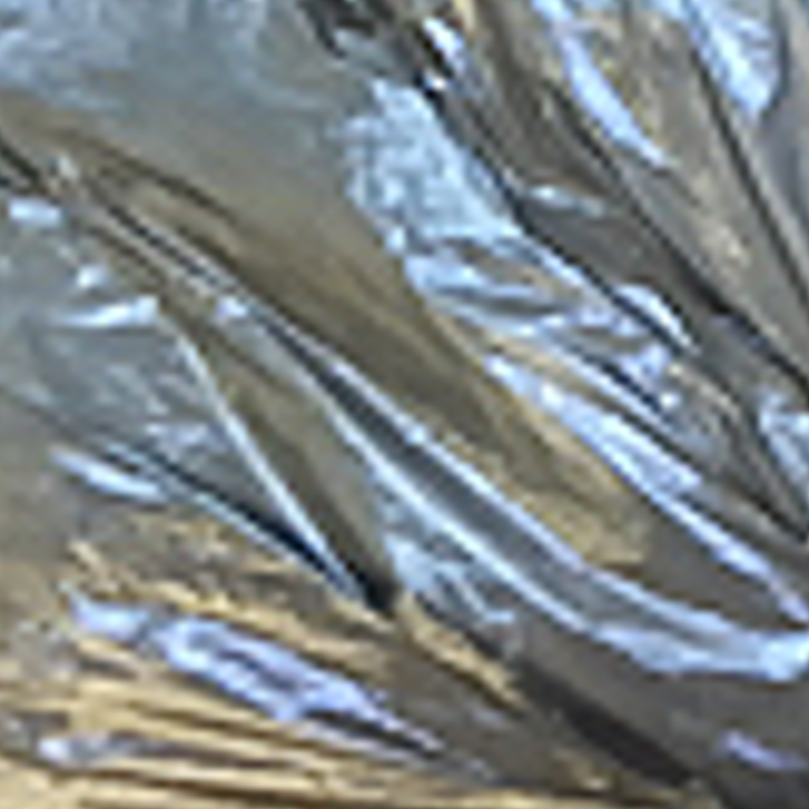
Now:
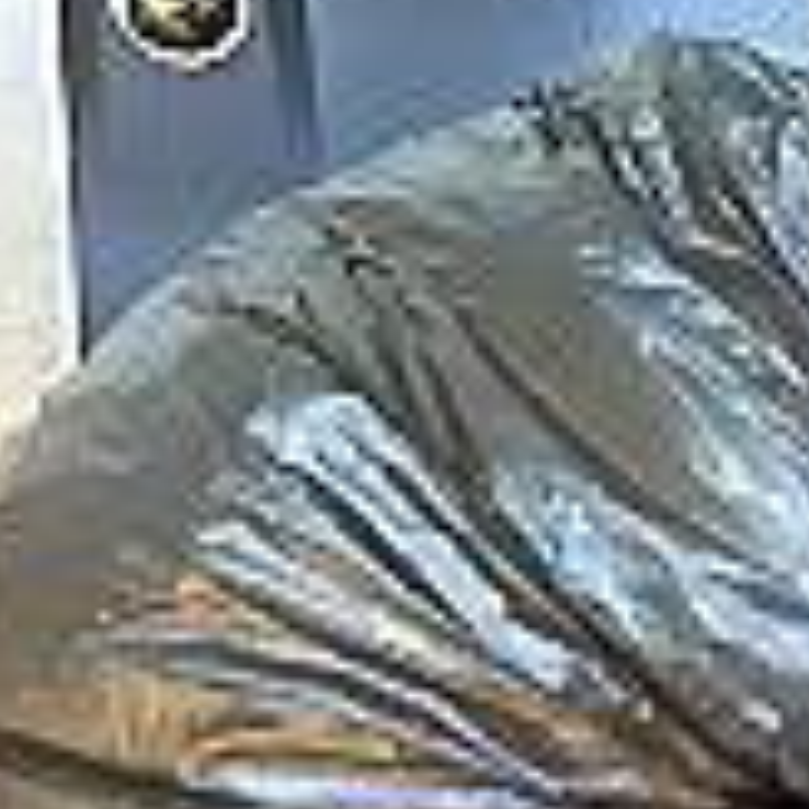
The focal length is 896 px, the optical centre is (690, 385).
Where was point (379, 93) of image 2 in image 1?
out of view
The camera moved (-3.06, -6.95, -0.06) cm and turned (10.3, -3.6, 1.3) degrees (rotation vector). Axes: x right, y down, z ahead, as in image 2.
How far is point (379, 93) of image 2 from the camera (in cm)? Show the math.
In image 1: out of view, so can't triangulate
Depth by eye ~ 44.5 cm
